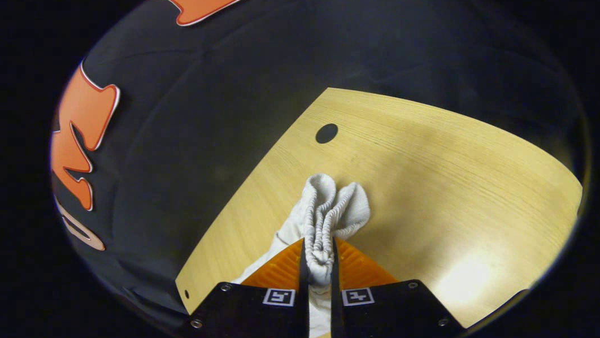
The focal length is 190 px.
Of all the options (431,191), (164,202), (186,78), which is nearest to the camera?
(431,191)

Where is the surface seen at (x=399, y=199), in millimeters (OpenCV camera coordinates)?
(144, 53, 233)

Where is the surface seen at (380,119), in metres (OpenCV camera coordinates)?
(0.171, -0.120, 0.346)

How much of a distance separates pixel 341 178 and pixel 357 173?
0.032 metres

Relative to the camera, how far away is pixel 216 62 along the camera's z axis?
0.304 m

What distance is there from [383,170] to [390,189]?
0.136 ft

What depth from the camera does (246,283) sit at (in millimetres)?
71

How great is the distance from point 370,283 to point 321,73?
1.829 ft

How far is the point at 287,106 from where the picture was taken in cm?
48.8

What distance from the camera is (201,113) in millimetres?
362

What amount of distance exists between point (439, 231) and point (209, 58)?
542 millimetres

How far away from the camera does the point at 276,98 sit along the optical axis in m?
0.450

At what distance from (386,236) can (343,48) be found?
56.0 centimetres

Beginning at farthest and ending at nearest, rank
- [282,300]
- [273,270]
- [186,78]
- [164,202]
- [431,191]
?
[164,202] → [186,78] → [431,191] → [273,270] → [282,300]

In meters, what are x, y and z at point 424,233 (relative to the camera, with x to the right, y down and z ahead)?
(0.159, 0.099, 0.182)

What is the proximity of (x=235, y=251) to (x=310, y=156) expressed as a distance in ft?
1.024

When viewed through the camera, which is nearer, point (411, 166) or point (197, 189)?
point (411, 166)

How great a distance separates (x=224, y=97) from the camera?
1.219 ft

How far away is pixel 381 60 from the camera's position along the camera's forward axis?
435mm

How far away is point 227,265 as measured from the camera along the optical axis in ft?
1.176

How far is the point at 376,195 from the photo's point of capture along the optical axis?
0.259 meters

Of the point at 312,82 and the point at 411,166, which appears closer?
the point at 411,166

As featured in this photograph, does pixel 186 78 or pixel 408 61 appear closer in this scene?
pixel 186 78
